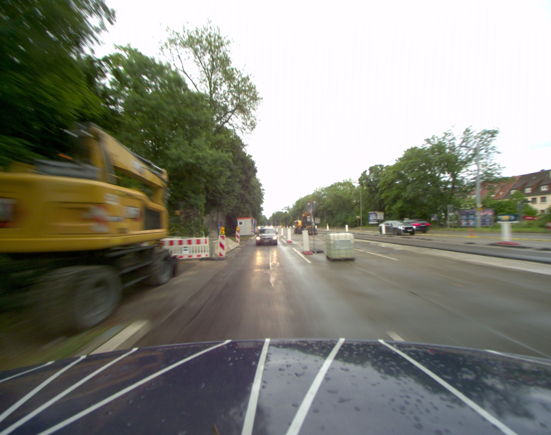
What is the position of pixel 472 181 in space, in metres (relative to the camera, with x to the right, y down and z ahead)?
(30.84, -5.48, 35.91)

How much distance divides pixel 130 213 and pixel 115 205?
39cm

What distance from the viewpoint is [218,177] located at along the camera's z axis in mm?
17802

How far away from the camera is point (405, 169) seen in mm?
38445

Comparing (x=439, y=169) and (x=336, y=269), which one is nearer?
(x=336, y=269)

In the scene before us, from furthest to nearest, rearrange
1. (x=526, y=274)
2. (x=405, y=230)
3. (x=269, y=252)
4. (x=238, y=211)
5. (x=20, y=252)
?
(x=238, y=211), (x=405, y=230), (x=269, y=252), (x=526, y=274), (x=20, y=252)

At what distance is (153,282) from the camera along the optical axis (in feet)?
18.2

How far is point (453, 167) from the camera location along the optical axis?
35.8m

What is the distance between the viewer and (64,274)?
12.7ft

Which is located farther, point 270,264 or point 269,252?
point 269,252

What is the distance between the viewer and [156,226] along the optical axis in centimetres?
591

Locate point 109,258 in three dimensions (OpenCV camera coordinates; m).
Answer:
(-3.65, 0.91, 4.68)

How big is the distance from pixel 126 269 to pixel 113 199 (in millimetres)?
1634

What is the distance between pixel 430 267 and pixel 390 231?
62.4 feet

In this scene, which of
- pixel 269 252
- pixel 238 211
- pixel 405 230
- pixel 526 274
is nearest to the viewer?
pixel 526 274

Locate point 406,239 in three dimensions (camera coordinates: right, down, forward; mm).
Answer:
(11749, 2010, 20085)

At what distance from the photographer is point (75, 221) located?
3.57 meters

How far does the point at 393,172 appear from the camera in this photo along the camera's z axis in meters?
42.3

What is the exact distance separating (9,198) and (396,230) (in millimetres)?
27966

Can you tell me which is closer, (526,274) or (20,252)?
(20,252)

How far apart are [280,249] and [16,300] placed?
13.5m

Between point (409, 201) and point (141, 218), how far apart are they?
47123 mm

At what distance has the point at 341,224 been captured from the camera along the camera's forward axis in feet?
232
